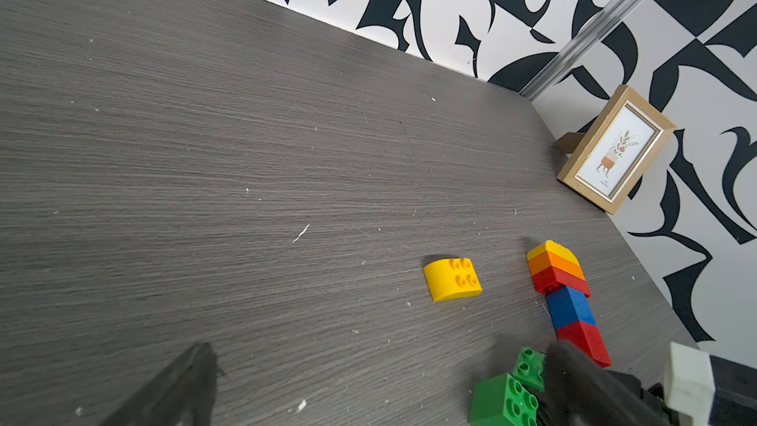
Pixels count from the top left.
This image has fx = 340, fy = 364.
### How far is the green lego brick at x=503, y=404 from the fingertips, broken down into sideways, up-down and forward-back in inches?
3.8 inches right, 6.8 inches down, 3.6 inches forward

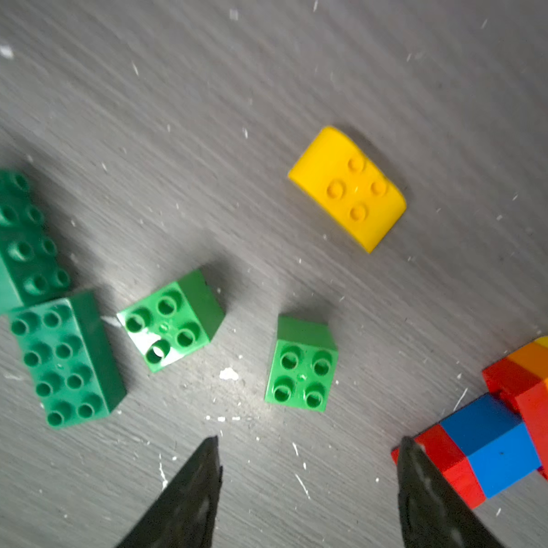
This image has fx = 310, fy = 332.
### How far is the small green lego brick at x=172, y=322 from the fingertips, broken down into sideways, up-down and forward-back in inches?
2.7 inches left, 0.1 inches up, 2.3 inches forward

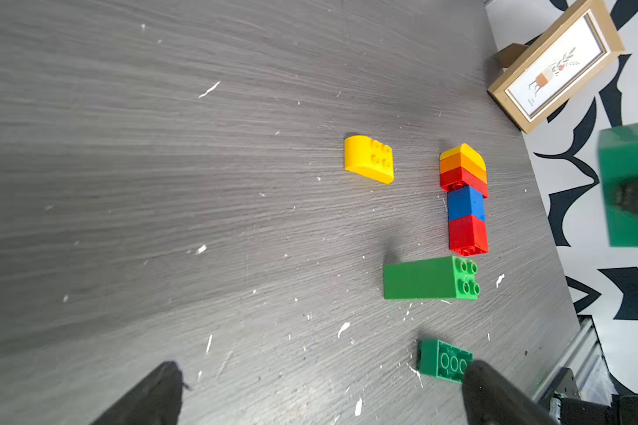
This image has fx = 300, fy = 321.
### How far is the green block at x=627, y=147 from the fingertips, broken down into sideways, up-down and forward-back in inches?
6.6 inches right, 1.8 inches up, 3.7 inches forward

